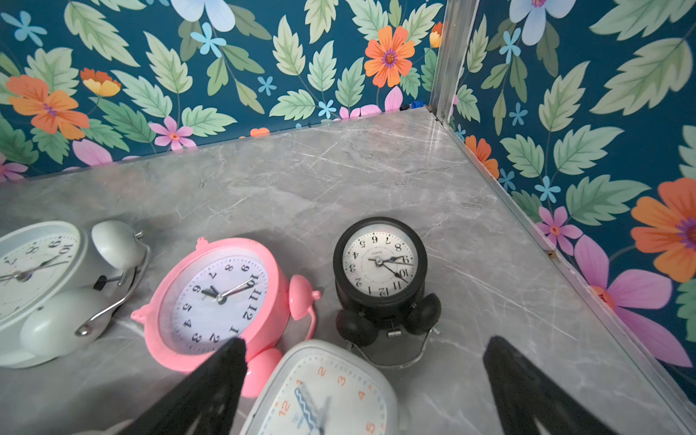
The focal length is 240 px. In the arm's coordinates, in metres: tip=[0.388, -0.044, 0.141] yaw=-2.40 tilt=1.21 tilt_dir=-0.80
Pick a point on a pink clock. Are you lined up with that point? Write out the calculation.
Pink clock: pixel (222, 298)
Where the gripper would land if lowered straight down: (365, 388)
Error right in the picture ~ -0.124 m
Error up in the picture ~ 0.063 m
Picture right, in the arm's axes = (cos(yaw), sin(yaw)) = (cos(-2.40), sin(-2.40)) = (-0.737, -0.675)
Picture up, in the arm's axes = (-sin(yaw), cos(yaw)) = (0.675, -0.737)
Move = error right * picture right + error up * picture up = -0.124 * (-0.737, -0.675) + 0.063 * (0.675, -0.737) = (0.134, 0.037) m
New position = tip + move = (0.388, -0.044) + (0.134, 0.037) = (0.522, -0.007) m
Distance to move = sqrt(0.134**2 + 0.037**2) = 0.139 m
Lined up (within 0.02 m)? 0.139 >= 0.02, so no
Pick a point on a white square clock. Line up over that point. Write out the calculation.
White square clock: pixel (319, 391)
Where the gripper would land if lowered straight down: (365, 388)
Error right in the picture ~ -0.029 m
Error up in the picture ~ -0.001 m
Picture right, in the arm's axes = (cos(yaw), sin(yaw)) = (cos(-2.40), sin(-2.40)) = (-0.737, -0.675)
Picture up, in the arm's axes = (-sin(yaw), cos(yaw)) = (0.675, -0.737)
Move = error right * picture right + error up * picture up = -0.029 * (-0.737, -0.675) + (-0.001) * (0.675, -0.737) = (0.021, 0.020) m
New position = tip + move = (0.388, -0.044) + (0.021, 0.020) = (0.409, -0.024) m
Distance to move = sqrt(0.021**2 + 0.020**2) = 0.029 m
Lined up before the move (within 0.02 m)? 0.029 >= 0.02, so no
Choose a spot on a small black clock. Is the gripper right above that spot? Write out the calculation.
Small black clock: pixel (380, 263)
Where the gripper would land if lowered straight down: (365, 388)
Error right in the picture ~ 0.014 m
Error up in the picture ~ 0.088 m
Picture right, in the arm's axes = (cos(yaw), sin(yaw)) = (cos(-2.40), sin(-2.40)) = (-0.737, -0.675)
Picture up, in the arm's axes = (-sin(yaw), cos(yaw)) = (0.675, -0.737)
Move = error right * picture right + error up * picture up = 0.014 * (-0.737, -0.675) + 0.088 * (0.675, -0.737) = (0.049, -0.074) m
New position = tip + move = (0.388, -0.044) + (0.049, -0.074) = (0.437, -0.118) m
Distance to move = sqrt(0.049**2 + (-0.074)**2) = 0.089 m
Lined up (within 0.02 m)? 0.089 >= 0.02, so no
